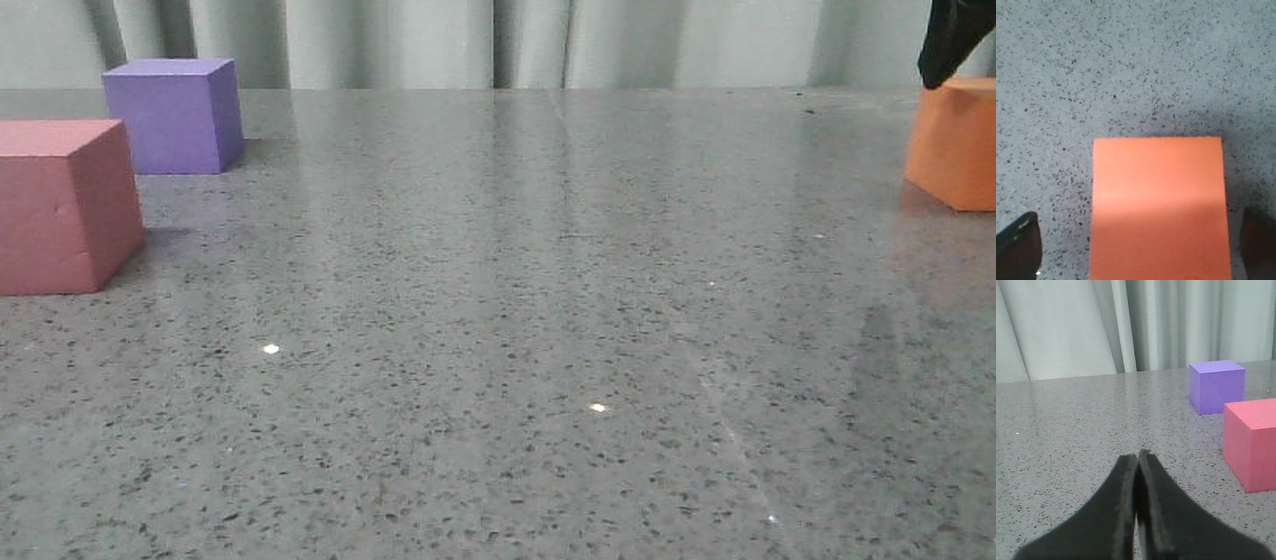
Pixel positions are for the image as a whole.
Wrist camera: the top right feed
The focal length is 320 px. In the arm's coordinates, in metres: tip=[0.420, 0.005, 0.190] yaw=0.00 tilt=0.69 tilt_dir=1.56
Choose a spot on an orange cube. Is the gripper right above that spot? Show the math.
Orange cube: pixel (1159, 208)
Going straight down, the gripper lands at: (1147, 236)
Offset right in the picture ≈ 0.006 m
Offset up in the picture ≈ 0.012 m
Picture right, in the arm's axes = (cos(yaw), sin(yaw)) = (cos(0.00), sin(0.00)) = (1.000, 0.000)
Picture up, in the arm's axes = (-sin(yaw), cos(yaw)) = (0.000, 1.000)
Move = offset right * picture right + offset up * picture up = 0.006 * (1.000, 0.000) + 0.012 * (0.000, 1.000) = (0.006, 0.012) m
Target = tip + move = (0.420, 0.005) + (0.006, 0.012) = (0.426, 0.017) m
Length of the move = sqrt(0.006^2 + 0.012^2) = 0.013 m
Lined up (within 0.02 m)? 0.013 < 0.02, so yes
